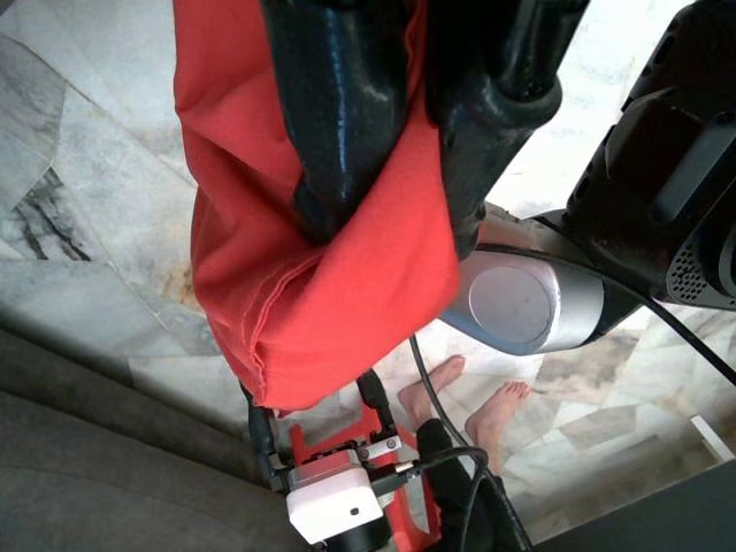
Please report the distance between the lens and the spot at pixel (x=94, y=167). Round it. 84 centimeters.
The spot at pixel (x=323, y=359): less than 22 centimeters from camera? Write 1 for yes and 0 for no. 1
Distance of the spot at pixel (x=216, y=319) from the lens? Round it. 11 centimeters.
